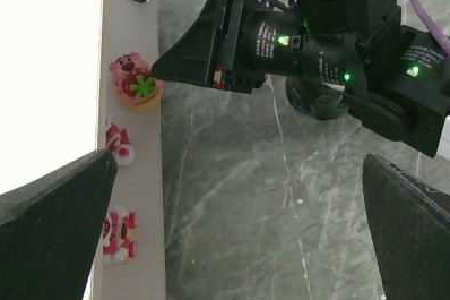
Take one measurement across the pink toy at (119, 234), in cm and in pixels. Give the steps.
Physical size ≈ 5.1 cm
Endpoints: (119, 206), (119, 262)
Apparent size = 262 - 206 = 56 px
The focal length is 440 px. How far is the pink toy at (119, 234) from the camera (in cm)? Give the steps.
Distance from the camera = focal length * physical size / apparent size = 440 * 5.1 / 56 = 40.1 cm
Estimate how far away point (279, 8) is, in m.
0.378
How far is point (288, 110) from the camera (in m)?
0.581
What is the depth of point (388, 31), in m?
0.317
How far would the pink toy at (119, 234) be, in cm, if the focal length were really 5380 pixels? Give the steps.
Distance from the camera = focal length * physical size / apparent size = 5380 * 5.1 / 56 = 490.0 cm
